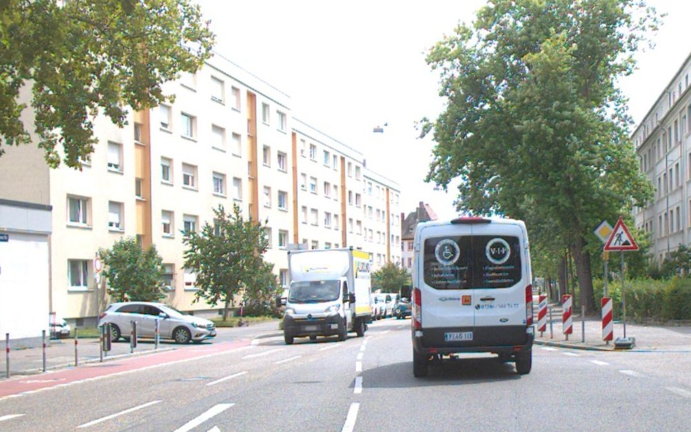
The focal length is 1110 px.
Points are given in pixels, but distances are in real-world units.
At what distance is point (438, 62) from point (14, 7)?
35904 millimetres

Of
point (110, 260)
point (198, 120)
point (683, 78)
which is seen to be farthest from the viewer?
point (683, 78)

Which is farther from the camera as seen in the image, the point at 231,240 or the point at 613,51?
the point at 231,240

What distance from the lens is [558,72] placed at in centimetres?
5131

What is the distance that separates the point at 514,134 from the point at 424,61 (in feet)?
18.1

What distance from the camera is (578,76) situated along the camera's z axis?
52566 mm

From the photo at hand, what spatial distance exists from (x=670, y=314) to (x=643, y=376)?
68.5 ft

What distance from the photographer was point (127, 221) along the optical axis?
5651 cm

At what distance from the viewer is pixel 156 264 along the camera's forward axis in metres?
53.7

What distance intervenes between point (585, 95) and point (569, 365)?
126 feet

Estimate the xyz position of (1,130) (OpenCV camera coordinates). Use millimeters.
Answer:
(-8121, -1922, 27580)

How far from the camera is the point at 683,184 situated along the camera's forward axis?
251ft

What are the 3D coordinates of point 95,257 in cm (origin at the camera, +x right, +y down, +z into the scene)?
(-1154, 185, 5289)

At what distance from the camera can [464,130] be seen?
180 feet

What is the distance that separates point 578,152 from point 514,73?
7913mm

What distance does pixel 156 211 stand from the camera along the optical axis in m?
60.4

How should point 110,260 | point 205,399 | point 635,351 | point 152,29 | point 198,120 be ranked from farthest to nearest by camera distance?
point 198,120 > point 110,260 > point 152,29 > point 635,351 > point 205,399

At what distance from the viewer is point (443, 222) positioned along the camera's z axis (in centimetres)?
1747

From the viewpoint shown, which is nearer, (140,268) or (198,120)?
(140,268)

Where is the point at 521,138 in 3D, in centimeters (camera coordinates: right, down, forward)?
(873, -367, 5467)

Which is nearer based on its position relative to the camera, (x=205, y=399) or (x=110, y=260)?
(x=205, y=399)

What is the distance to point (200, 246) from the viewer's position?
61050 mm

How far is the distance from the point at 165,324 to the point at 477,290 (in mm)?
25814
